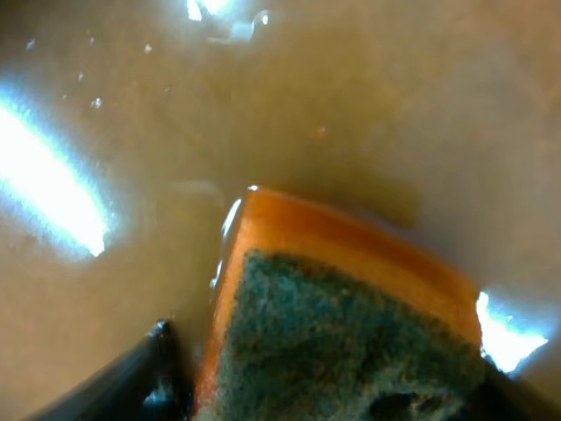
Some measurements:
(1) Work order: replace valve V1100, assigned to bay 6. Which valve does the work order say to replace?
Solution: The work order says to replace valve V1100.
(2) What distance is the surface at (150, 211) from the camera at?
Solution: 0.084 m
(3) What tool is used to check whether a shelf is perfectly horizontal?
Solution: A spirit level
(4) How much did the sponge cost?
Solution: I can't tell what the sponge cost from a photo.
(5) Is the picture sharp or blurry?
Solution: The picture is blurry, with little fine detail.
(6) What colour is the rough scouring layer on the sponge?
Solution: Dark green
